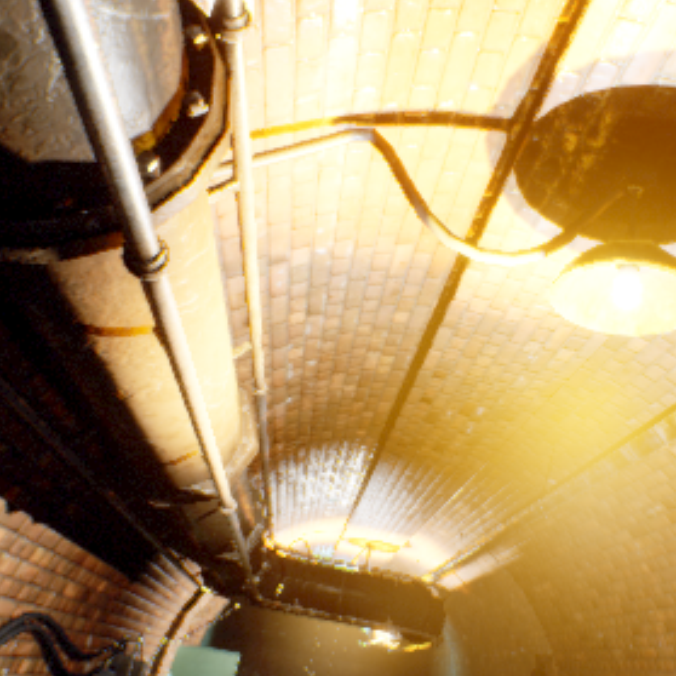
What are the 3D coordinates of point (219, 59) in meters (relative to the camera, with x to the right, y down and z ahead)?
(-0.19, -0.47, 1.38)

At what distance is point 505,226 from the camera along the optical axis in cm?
303

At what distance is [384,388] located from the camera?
5.19 metres

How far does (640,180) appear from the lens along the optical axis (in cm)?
250

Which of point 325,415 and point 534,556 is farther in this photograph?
point 534,556

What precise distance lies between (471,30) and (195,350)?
122 centimetres

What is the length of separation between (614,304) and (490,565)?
22.4 ft

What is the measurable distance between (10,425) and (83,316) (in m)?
1.69

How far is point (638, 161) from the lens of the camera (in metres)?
2.50

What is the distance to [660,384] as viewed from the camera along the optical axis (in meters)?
3.98

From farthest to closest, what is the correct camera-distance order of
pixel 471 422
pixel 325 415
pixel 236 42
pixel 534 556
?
pixel 534 556
pixel 325 415
pixel 471 422
pixel 236 42

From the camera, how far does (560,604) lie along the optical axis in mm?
7405

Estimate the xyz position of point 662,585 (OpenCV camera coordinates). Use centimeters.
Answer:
(240, 182, 535)

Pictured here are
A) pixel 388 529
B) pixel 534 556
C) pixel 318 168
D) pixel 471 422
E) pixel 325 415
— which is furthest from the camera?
pixel 388 529

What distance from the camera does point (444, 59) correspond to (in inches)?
93.6

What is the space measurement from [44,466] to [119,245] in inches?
102

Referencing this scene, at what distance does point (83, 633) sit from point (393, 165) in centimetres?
455

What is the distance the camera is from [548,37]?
7.51 ft

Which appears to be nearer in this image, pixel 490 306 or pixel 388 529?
pixel 490 306

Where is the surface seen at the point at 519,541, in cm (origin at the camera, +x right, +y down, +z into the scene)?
(184, 203, 745)

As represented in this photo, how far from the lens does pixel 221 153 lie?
136 centimetres

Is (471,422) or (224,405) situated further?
(471,422)

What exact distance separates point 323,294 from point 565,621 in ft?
17.6
